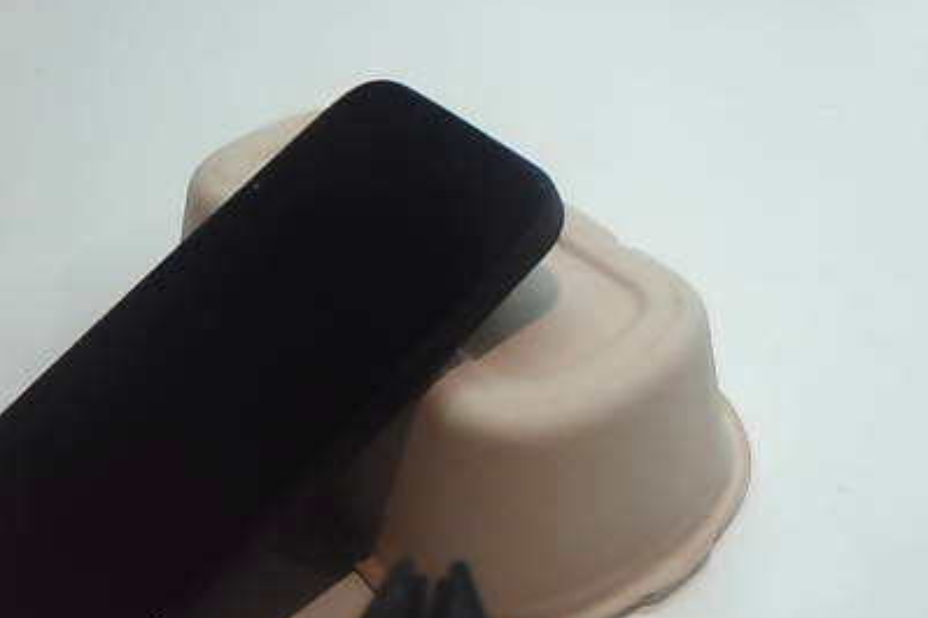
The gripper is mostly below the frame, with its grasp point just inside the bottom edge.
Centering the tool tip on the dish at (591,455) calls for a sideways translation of two centimetres right.
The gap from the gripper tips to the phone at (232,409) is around fifteen centimetres.
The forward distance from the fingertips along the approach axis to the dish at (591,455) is eleven centimetres.
